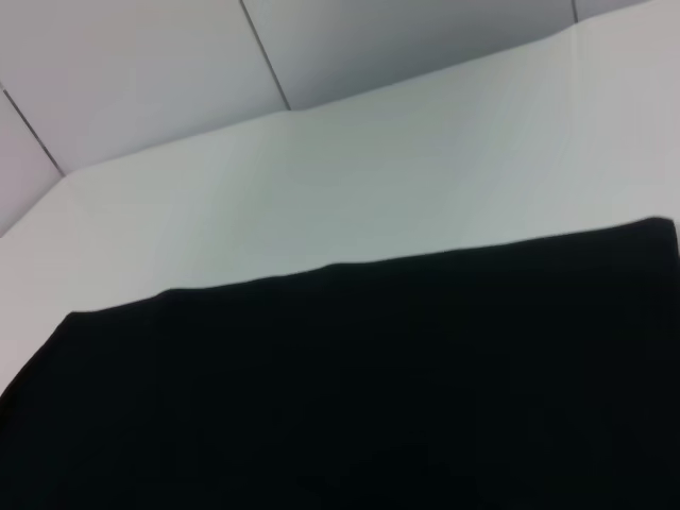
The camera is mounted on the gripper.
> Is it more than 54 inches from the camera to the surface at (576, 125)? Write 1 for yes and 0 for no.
0
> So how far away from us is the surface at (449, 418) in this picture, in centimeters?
36.3
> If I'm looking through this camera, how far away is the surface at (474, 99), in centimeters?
70.9
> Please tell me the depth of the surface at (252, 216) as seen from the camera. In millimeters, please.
674
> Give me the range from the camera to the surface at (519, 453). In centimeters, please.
32.9
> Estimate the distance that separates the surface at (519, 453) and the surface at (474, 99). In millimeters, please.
471
